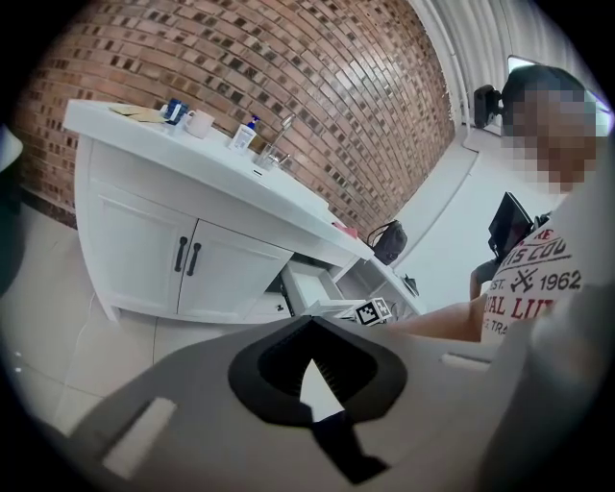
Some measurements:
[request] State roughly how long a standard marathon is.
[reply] About 42 kilometres.
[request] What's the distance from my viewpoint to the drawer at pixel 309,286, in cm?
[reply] 63.9 centimetres
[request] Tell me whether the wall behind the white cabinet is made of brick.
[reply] Yes, the wall behind the cabinet has a brick pattern.
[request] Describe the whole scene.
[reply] A wide, fisheye view shows a room with a long white cabinet against a wall, with a cup, a pump bottle and other small items on top. A person in a white printed T-shirt is at the right, with their face blurred out. Part of a grey gripper device fills the bottom of the view.
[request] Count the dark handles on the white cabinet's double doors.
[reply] There are two dark handles on the cabinet doors.
